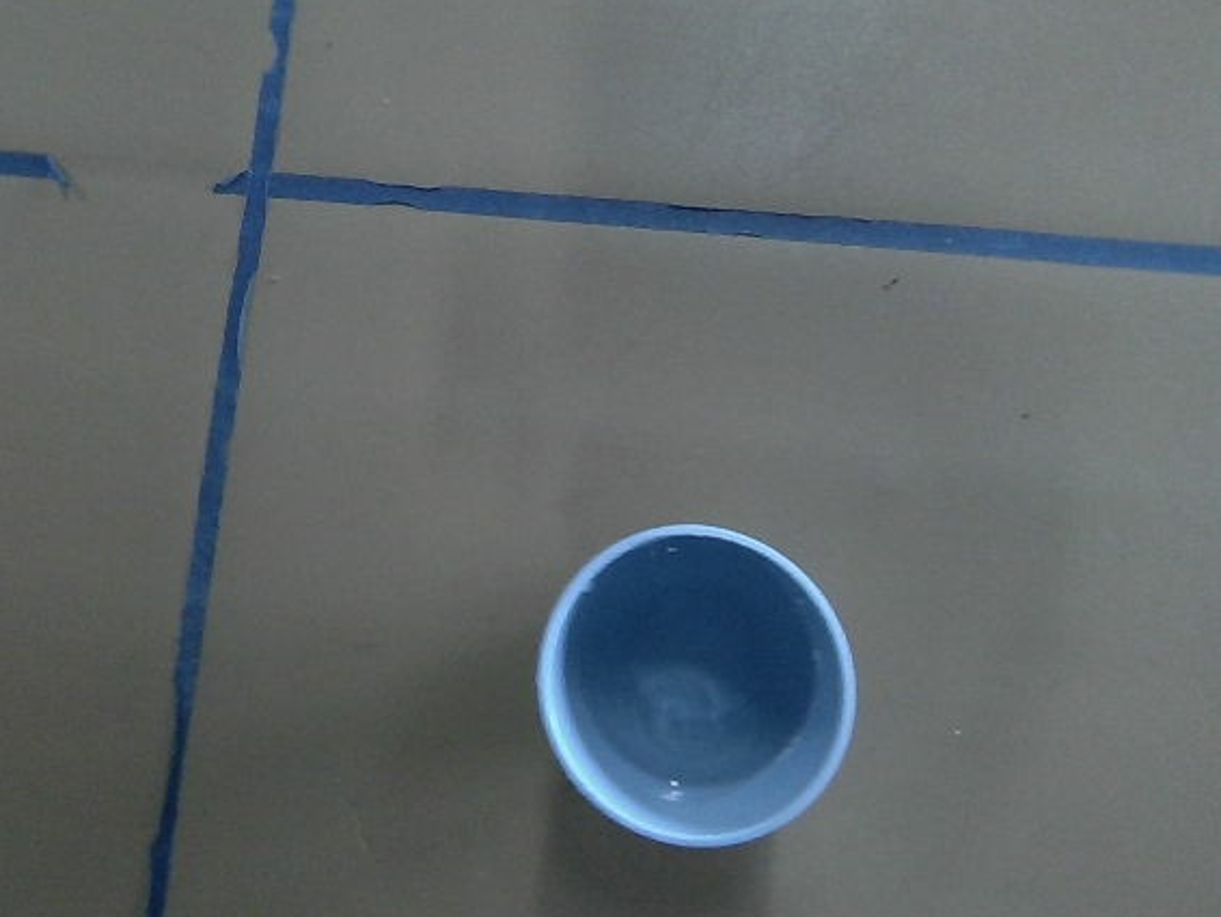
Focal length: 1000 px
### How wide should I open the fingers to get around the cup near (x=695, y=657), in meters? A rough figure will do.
Around 0.08 m across.

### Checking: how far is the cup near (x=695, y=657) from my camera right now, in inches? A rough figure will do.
The camera is 13 in from the cup near (x=695, y=657).

